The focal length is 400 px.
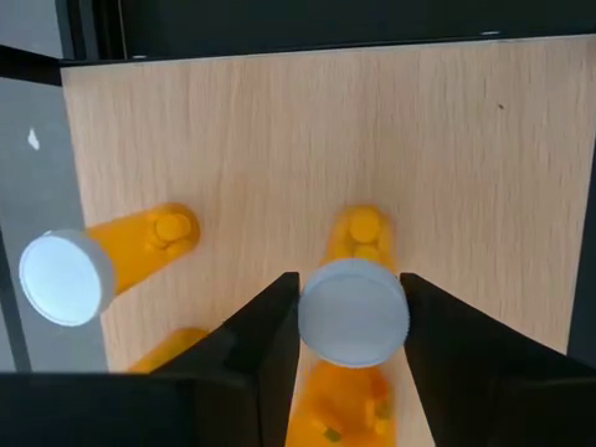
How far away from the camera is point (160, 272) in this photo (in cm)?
16.9

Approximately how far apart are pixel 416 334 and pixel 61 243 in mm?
91

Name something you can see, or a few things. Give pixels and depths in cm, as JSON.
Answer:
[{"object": "orange medicine bottle", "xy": [354, 316], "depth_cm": 8.6}, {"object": "shelf", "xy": [471, 162], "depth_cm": 13.3}]

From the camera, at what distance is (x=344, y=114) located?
13.9 centimetres

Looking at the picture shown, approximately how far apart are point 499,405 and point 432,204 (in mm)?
90

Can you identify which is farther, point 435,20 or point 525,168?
point 435,20

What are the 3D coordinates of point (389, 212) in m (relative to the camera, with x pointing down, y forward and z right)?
(-0.004, 0.143, 0.033)

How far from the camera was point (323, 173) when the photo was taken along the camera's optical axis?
0.476ft

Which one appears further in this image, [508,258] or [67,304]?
[508,258]

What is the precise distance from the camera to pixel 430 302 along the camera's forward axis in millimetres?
85

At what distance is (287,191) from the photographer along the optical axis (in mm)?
150

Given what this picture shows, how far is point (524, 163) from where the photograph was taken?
0.130 m

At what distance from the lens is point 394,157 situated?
5.44 inches

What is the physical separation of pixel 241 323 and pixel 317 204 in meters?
0.078

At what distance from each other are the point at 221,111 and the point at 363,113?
0.052 m

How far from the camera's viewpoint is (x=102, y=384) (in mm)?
36

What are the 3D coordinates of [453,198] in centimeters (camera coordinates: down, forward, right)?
(-0.9, 13.7, 5.4)

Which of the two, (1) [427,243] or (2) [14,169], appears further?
(2) [14,169]
